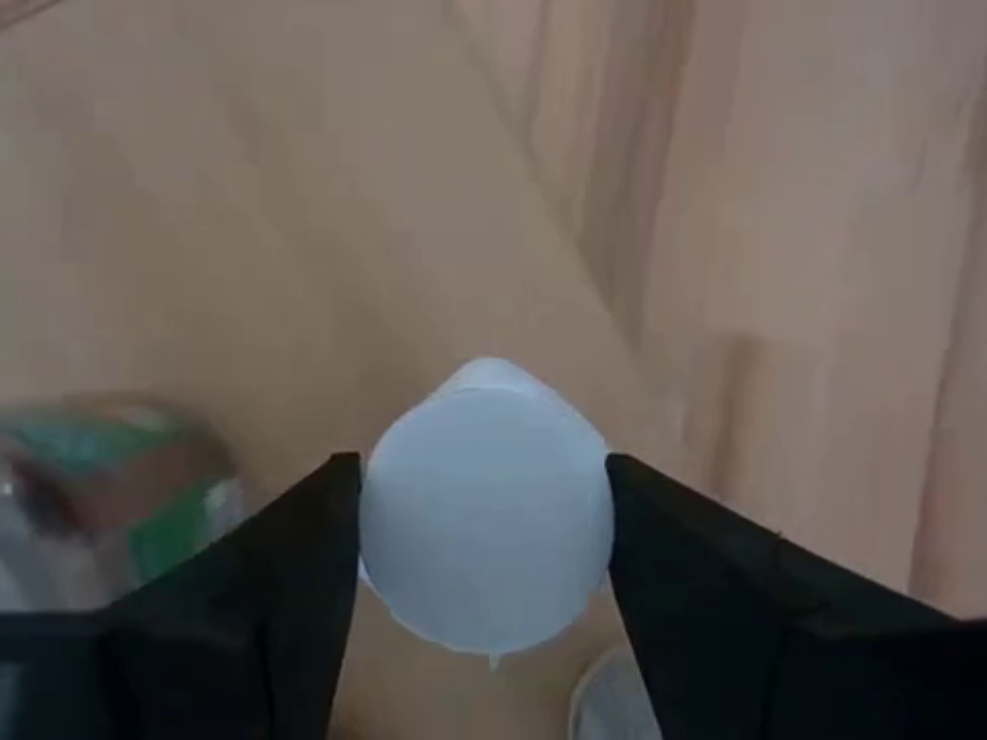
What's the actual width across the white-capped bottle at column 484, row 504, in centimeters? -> Approx. 4.1cm
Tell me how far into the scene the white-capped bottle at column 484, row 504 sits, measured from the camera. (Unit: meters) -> Approx. 0.098m
